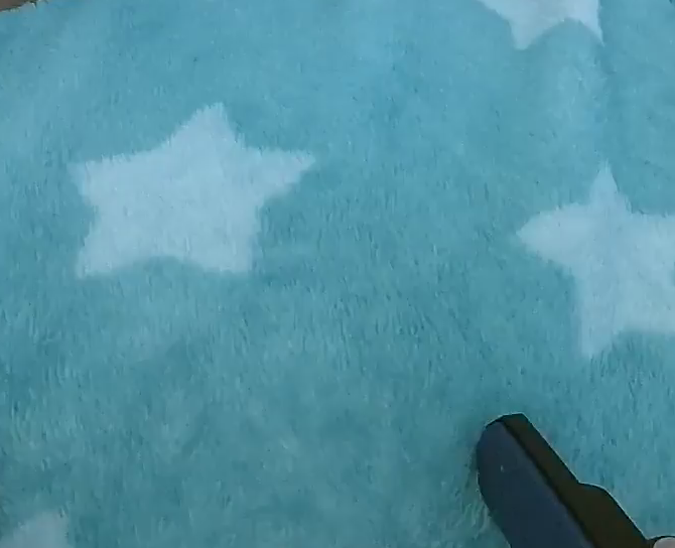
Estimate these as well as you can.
Q1. So how far away from us is the spot at (x=445, y=496) in this picture?
A1. 3.9 in

Q2. Point to the blanket, then give the depth in inches.
A2. (x=230, y=250), 4.8 in

